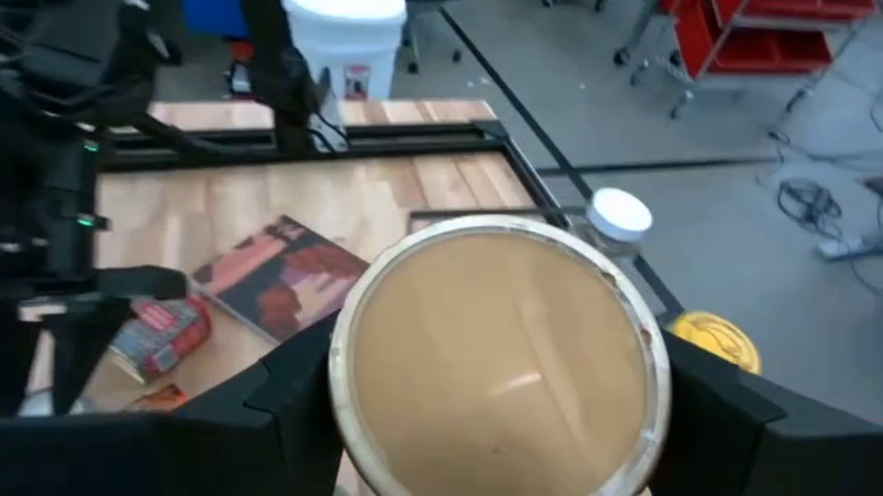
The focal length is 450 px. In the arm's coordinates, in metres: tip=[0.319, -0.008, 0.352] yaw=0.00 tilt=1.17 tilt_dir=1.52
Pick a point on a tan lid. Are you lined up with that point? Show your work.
Tan lid: at (497, 357)
Going straight down, the gripper lands at: (486, 326)
Gap right in the picture ≈ -0.004 m
Gap up in the picture ≈ -0.022 m
Picture right, in the arm's axes = (cos(yaw), sin(yaw)) = (cos(0.00), sin(0.00)) = (1.000, 0.000)
Picture up, in the arm's axes = (-sin(yaw), cos(yaw)) = (0.000, 1.000)
Move = gap right × picture right + gap up × picture up = -0.004 × (1.000, 0.000) + (-0.022) × (0.000, 1.000) = (-0.004, -0.022) m
Target = tip + move = (0.319, -0.008) + (-0.004, -0.022) = (0.315, -0.030) m
Length of the move = √((-0.004)² + (-0.022)²) = 0.022 m
Lined up (within 0.02 m)? 0.022 ≥ 0.02, so no
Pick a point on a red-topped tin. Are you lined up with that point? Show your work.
Red-topped tin: at (156, 335)
Going straight down, the gripper lands at: (486, 326)
Gap right in the picture ≈ -0.251 m
Gap up in the picture ≈ 0.183 m (measured in the arm's xy plane; from this camera angle, the point appears below the landing spot)
Picture right, in the arm's axes = (cos(yaw), sin(yaw)) = (cos(0.00), sin(0.00)) = (1.000, 0.000)
Picture up, in the arm's axes = (-sin(yaw), cos(yaw)) = (0.000, 1.000)
Move = gap right × picture right + gap up × picture up = -0.251 × (1.000, 0.000) + 0.183 × (0.000, 1.000) = (-0.251, 0.183) m
Target = tip + move = (0.319, -0.008) + (-0.251, 0.183) = (0.068, 0.175) m
Length of the move = √((-0.251)² + 0.183²) = 0.311 m
Lined up (within 0.02 m)? 0.311 ≥ 0.02, so no
